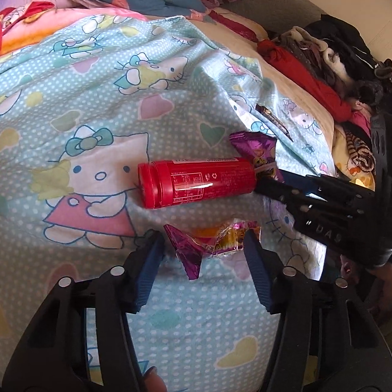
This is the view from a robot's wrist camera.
Operator: depth of the red canister at [199, 182]
Give it in millimeters. A rough figure will do.
Robot: 126
Operator: How far away from the viewer does the spot at pixel [227, 291] sit? Give it in millimeters. A rough figure will do.
Robot: 116
Operator: Kindly provide the distance between the red canister at [199, 182] and the crumpled pink-and-yellow wrapper at [211, 241]. Give it in millimeters. A rough figure will do.
Robot: 40
